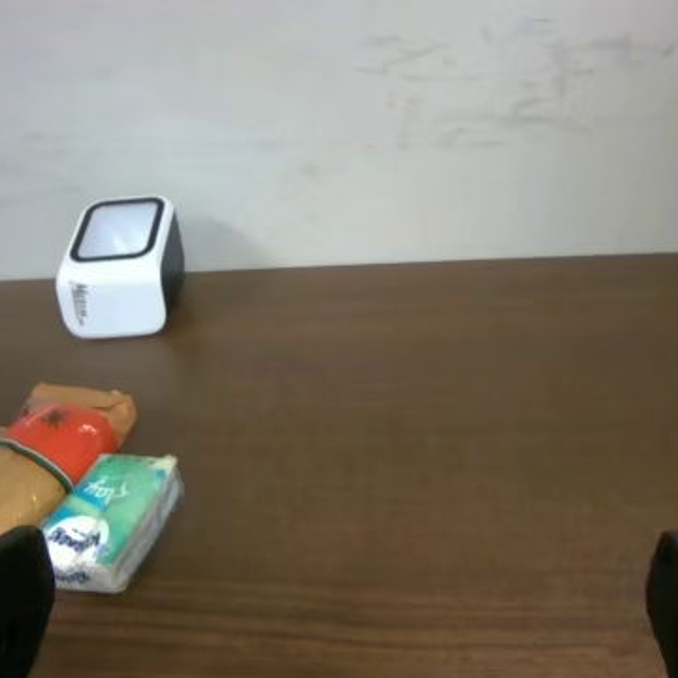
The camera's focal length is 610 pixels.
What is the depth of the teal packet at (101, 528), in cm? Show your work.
True size: about 7.5 cm
Edges: (63, 588), (147, 458)
Size in the image = sqrt((147 - 63)^2 + (588 - 458)^2) = 155 px
Depth = focal length * true size / size in the image = 610 * 7.5 / 155 = 29.5 cm
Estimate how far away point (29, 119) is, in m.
0.586
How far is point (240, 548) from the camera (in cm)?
31.9
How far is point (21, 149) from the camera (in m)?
0.602
